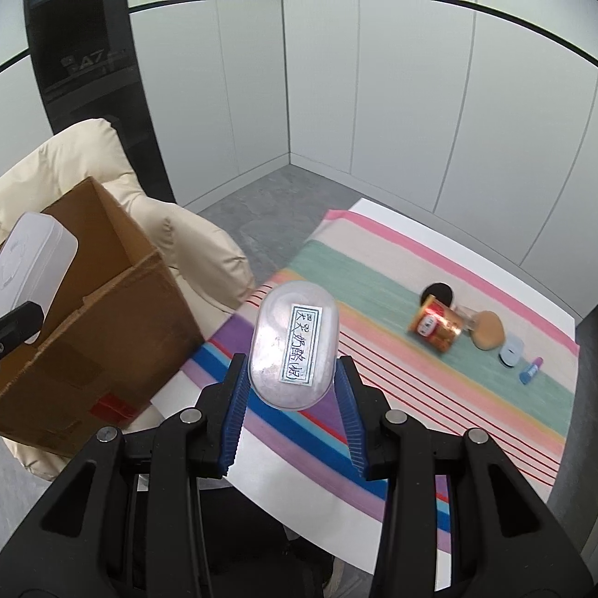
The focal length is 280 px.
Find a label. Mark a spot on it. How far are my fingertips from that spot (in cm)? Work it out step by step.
Where the fingertips would meet: pixel (291, 367), depth ≈ 12.9 cm
Label: pixel (299, 360), depth ≈ 11.8 cm
Forward = object depth - fingertip depth = 11.8 - 12.9 = -1.1 cm
Right of the fingertips ≈ 0.3 cm
Down from the fingertips ≈ -0.6 cm
Straight-line distance = √(forward² + right² + down²) = √((-1.1)² + 0.3² + (-0.6)²) = 1.3 cm
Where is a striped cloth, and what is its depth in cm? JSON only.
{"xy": [376, 273], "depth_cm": 43.5}
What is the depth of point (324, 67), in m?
1.002
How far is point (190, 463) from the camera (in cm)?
6.0
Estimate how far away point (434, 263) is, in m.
0.445
